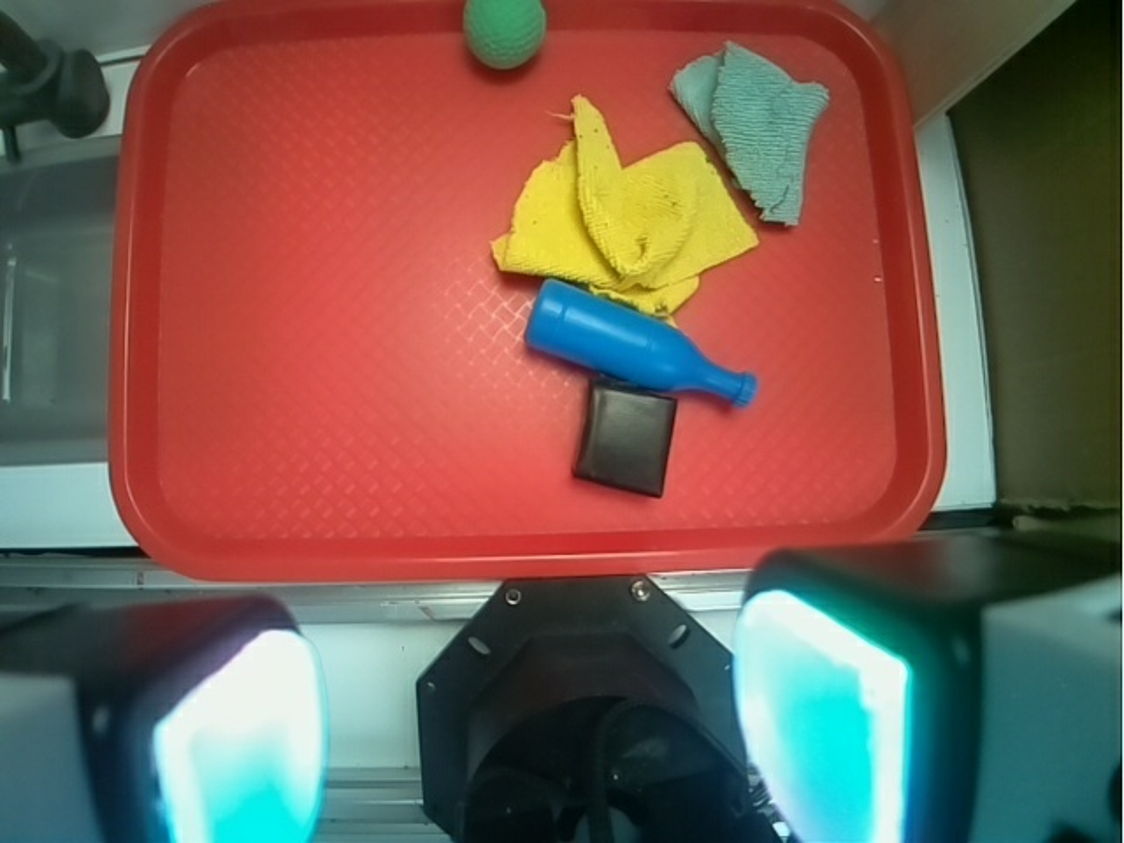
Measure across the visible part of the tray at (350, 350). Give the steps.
Real span ≈ 41.1 cm
Edge pixels: (115, 291), (931, 291)
Span in pixels = 931 − 115 = 816 px
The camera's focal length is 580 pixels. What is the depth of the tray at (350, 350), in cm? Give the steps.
Depth = focal length × real span / span in pixels = 580 × 41.1 / 816 = 29.2 cm
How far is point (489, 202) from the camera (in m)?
0.294
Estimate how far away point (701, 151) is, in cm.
29.1
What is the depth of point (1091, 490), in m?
0.235
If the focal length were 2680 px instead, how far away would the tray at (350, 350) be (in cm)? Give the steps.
Depth = focal length × real span / span in pixels = 2680 × 41.1 / 816 = 135.0 cm
